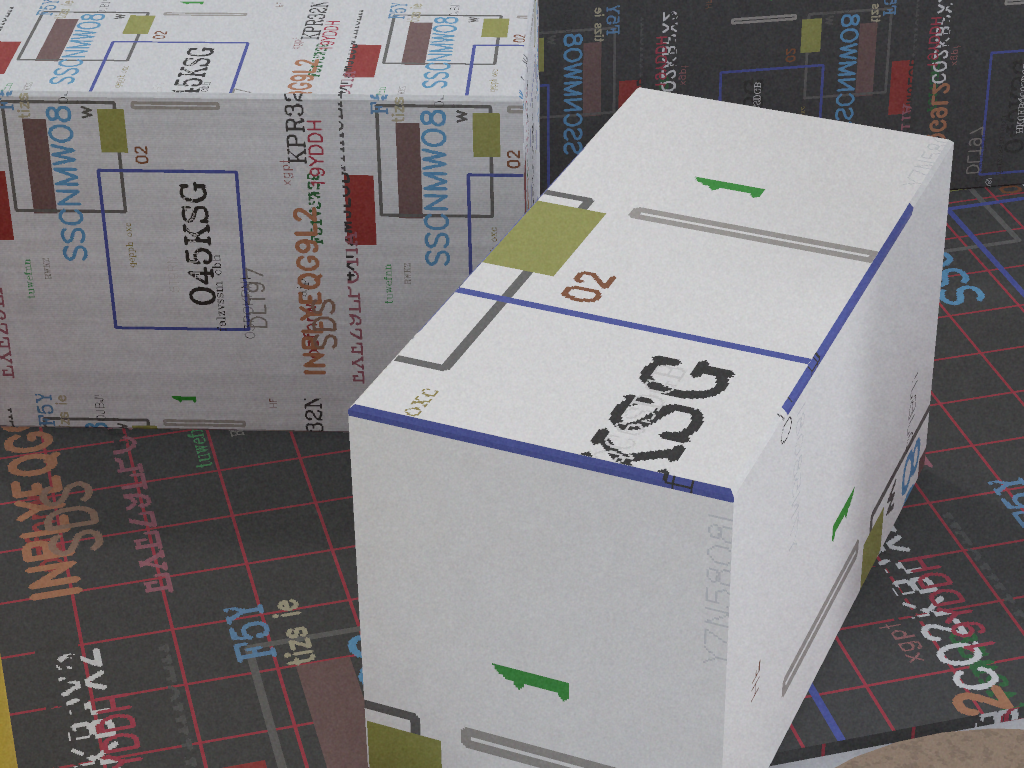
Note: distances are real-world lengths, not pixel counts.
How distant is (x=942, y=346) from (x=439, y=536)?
181 mm

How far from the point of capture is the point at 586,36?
549mm

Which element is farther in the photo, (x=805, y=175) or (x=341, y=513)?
(x=341, y=513)

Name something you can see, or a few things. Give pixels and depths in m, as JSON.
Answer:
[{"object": "box", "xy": [650, 445], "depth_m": 0.361}]

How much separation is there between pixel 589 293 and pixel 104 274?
0.123 m

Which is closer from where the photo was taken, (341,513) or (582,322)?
(582,322)

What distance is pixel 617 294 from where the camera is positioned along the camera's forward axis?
0.399 m

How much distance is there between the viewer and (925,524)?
46.8 cm

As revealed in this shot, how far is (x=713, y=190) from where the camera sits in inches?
16.93

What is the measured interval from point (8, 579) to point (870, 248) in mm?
170

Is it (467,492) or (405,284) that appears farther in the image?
(405,284)

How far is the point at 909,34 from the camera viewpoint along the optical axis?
56.0 cm

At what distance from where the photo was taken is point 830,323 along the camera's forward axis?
391 millimetres

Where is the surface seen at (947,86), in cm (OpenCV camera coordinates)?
(10.1, -6.9, 56.9)

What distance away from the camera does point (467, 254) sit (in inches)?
18.65

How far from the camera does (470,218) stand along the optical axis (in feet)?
1.541

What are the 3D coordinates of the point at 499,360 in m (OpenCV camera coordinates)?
(-0.002, -0.004, 0.382)

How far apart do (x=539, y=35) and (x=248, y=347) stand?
10.9 centimetres
